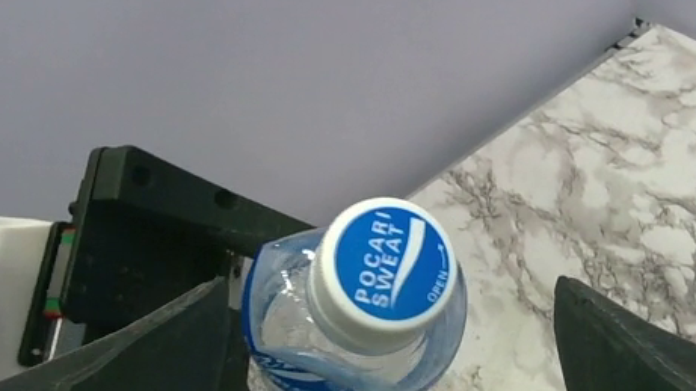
**teleop check: sideways distance from claw to the blue-labelled bottle? Tell me briefly.**
0.007m left.

**What's the distance from the claw tips to the blue label located at (393, 254)? Tell me briefly.**
Approximately 0.018m.

